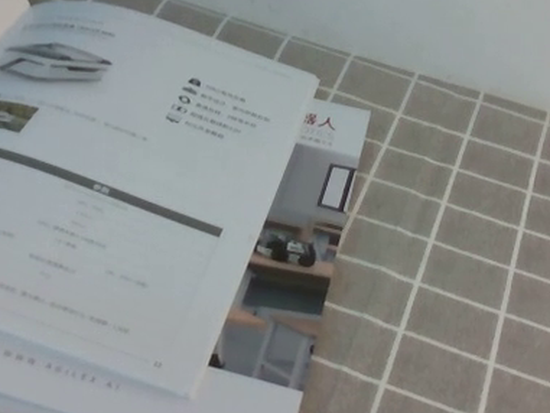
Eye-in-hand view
Along the viewing direction, how far away is the spot at (436,329)?
Estimated at 46.2 cm.
Which of the spot at (436,33) and the spot at (478,264) is the camera farther from?
It would be the spot at (436,33).
Check whether the distance from the camera to the book near (67,184) is below 100 cm. Return a boolean.
true
Let me check the distance from the book near (67,184) to the spot at (436,33).
Looks like 29.6 cm.
Tell me how far it is between the spot at (478,264) and the spot at (127,224).
They're about 20.2 cm apart.
I'd like to know the distance between the spot at (436,329) and the spot at (266,233).
Roughly 10.5 cm in a straight line.
what is distance of the spot at (357,338) to the camera
Its depth is about 44.8 cm.
How much distance separates the camera from the spot at (224,165)?
Around 51.2 cm.
